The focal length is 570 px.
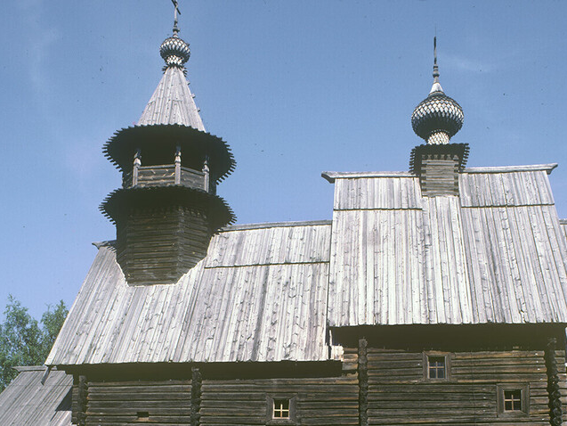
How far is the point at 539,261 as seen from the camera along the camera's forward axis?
50.6 ft

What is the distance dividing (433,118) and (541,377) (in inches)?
375

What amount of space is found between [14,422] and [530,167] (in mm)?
18470

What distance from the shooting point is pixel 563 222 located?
17.8 m

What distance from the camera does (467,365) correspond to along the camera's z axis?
46.2 ft

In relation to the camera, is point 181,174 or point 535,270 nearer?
point 535,270

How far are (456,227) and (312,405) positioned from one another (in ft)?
22.0

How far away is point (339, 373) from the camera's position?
14.6m

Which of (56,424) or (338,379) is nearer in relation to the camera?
(338,379)

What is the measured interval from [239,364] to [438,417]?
5.24 meters

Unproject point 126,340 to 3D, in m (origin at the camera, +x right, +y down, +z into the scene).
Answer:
(-4.35, 3.56, 16.14)

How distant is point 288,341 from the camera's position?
15.1m

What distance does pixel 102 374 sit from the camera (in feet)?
53.0

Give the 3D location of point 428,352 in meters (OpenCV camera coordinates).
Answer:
(3.70, 3.56, 14.31)

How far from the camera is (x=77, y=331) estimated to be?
1686cm

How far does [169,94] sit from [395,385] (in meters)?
12.8

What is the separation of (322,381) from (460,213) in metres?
6.84

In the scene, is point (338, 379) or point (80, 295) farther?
point (80, 295)

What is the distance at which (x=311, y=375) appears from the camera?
48.6 ft

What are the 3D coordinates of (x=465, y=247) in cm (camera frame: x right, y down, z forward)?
(524, 99, 1613)

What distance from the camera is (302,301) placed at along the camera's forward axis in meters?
16.2
